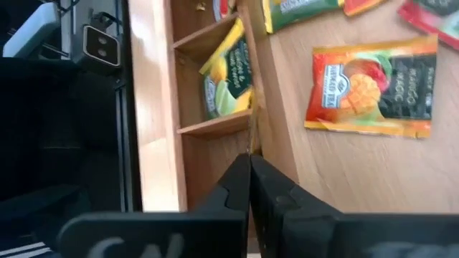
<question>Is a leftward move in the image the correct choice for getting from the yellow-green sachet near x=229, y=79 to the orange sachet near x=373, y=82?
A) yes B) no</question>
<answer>B</answer>
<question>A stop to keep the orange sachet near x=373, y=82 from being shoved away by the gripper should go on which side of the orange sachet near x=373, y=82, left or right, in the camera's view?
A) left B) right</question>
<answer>B</answer>
